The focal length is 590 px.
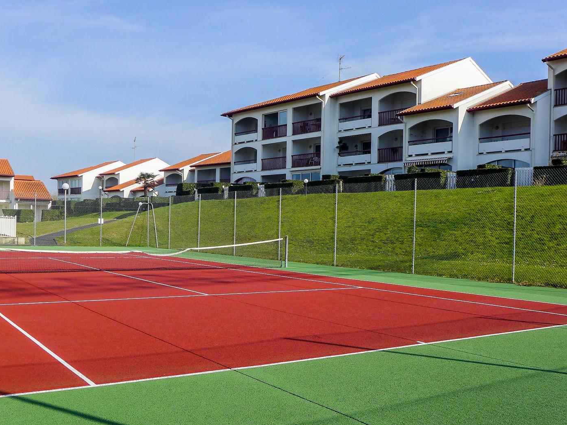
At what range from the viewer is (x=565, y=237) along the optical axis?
65.7ft

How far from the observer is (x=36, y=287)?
13.7 meters

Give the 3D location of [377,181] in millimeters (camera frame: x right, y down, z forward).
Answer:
(4900, -1580, 31248)

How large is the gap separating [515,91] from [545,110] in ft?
12.6

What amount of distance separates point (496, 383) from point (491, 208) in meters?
18.5

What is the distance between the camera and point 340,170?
43.5 metres

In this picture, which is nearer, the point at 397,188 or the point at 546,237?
the point at 546,237

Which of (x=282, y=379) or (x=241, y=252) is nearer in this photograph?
(x=282, y=379)

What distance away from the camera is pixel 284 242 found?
88.4 ft

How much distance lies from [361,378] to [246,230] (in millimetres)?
24324

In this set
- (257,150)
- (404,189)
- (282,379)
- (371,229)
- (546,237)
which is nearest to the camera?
(282,379)

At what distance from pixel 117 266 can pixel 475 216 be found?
13694 mm

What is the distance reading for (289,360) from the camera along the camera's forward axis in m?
6.87

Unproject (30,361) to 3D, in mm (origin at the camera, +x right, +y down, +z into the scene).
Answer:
(-2859, 1686, 6415)

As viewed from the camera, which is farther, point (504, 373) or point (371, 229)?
point (371, 229)

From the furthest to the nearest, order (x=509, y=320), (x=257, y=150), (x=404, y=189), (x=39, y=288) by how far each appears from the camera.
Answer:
1. (x=257, y=150)
2. (x=404, y=189)
3. (x=39, y=288)
4. (x=509, y=320)

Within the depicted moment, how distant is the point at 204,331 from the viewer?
8608 millimetres

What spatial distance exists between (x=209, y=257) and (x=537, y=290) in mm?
14340

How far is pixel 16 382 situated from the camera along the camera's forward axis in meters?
5.54

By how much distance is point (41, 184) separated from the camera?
7078 centimetres

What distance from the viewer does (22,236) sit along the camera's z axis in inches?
1395

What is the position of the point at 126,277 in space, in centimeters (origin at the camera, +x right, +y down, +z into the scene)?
(-450, 187, 1651)

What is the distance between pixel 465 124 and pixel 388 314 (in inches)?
1115
